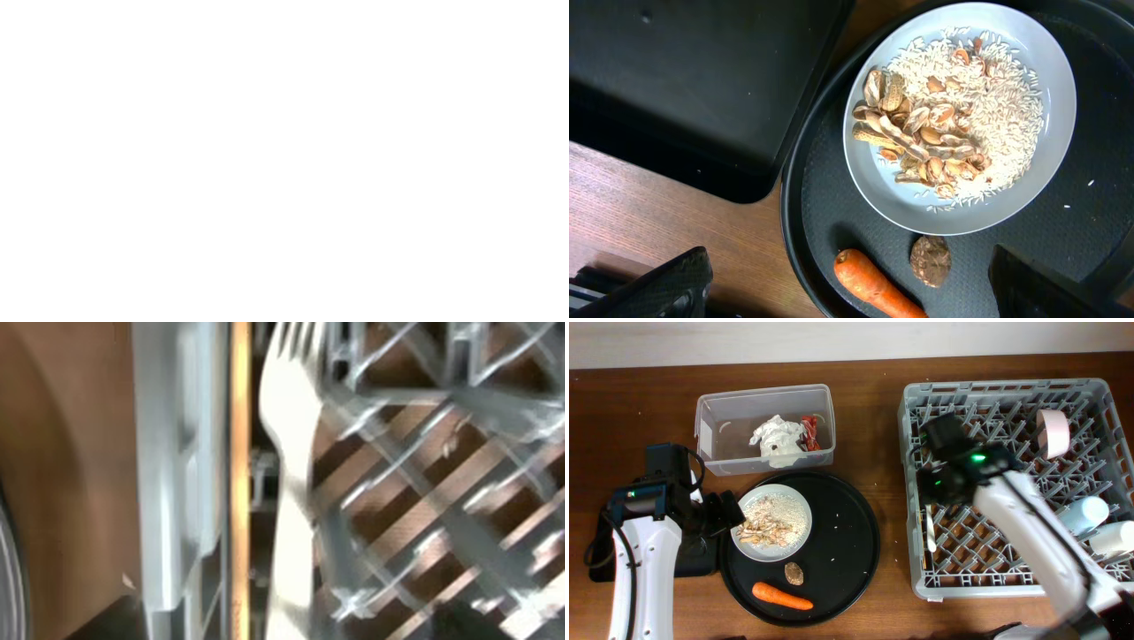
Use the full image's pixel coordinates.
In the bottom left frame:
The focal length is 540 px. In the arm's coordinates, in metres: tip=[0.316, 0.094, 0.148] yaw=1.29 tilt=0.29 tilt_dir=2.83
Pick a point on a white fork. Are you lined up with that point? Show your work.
White fork: at (287, 463)
Where the gripper would land: (288, 476)
Gap right in the picture: about 0.000 m
Gap up in the picture: about 0.004 m
Picture right, in the arm's axes = (cos(yaw), sin(yaw)) = (cos(1.29), sin(1.29)) = (0.277, 0.961)
Picture up, in the arm's axes = (-sin(yaw), cos(yaw)) = (-0.961, 0.277)
Move = gap right * picture right + gap up * picture up = 0.000 * (0.277, 0.961) + 0.004 * (-0.961, 0.277) = (-0.004, 0.001) m
Goal = tip + move = (0.316, 0.094) + (-0.004, 0.001) = (0.312, 0.095) m
Length of the move = sqrt((-0.004)^2 + 0.001^2) = 0.004 m
Lined up (within 0.02 m)? 0.004 < 0.02, so yes
